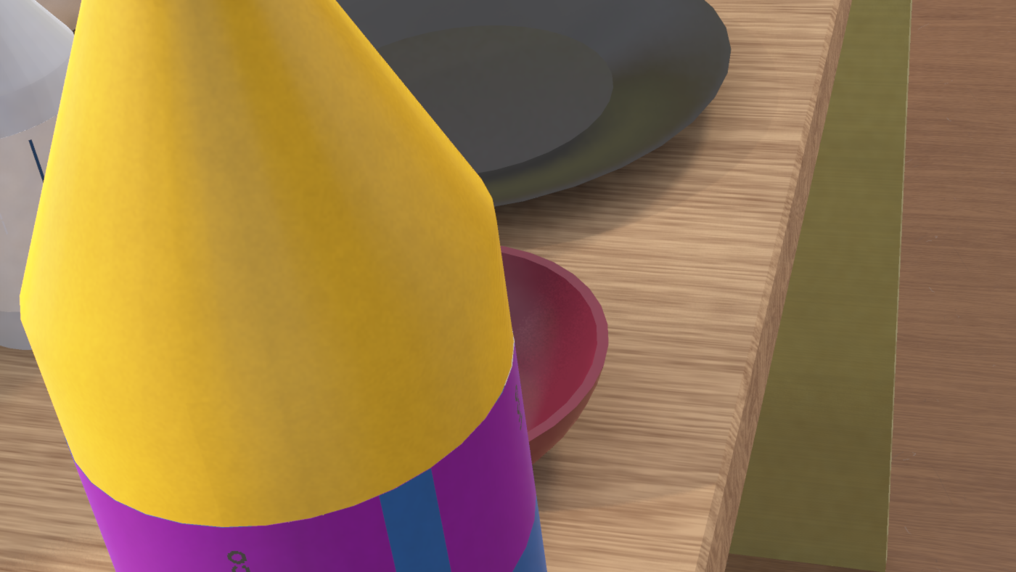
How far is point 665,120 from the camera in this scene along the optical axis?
0.52 m

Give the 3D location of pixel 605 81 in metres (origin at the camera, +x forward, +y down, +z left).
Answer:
(0.565, -0.076, -0.037)

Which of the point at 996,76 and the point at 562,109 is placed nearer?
the point at 562,109

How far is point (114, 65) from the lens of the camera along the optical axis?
7.36 inches

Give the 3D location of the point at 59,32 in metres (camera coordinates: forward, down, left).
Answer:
(0.444, -0.075, 0.132)

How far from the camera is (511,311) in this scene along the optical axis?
43.4 cm

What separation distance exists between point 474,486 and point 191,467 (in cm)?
4.2

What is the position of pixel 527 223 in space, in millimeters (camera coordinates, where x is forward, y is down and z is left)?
(500, -21, -7)

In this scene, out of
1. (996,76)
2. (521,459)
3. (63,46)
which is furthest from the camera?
(996,76)

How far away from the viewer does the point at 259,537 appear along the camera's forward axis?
20.6 centimetres

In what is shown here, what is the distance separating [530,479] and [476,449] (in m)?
0.03

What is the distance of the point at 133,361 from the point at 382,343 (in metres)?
0.03

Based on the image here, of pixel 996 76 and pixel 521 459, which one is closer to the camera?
pixel 521 459

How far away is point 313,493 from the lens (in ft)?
0.66

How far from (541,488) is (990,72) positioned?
1727 mm

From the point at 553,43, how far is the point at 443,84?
50 mm

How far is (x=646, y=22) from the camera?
0.58m

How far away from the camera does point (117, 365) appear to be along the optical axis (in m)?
0.19

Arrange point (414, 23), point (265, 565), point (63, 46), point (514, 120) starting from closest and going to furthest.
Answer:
1. point (265, 565)
2. point (63, 46)
3. point (514, 120)
4. point (414, 23)

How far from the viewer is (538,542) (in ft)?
0.81

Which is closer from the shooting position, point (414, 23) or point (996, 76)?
point (414, 23)

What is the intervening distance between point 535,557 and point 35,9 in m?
0.27

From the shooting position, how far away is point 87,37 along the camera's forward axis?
7.49 inches
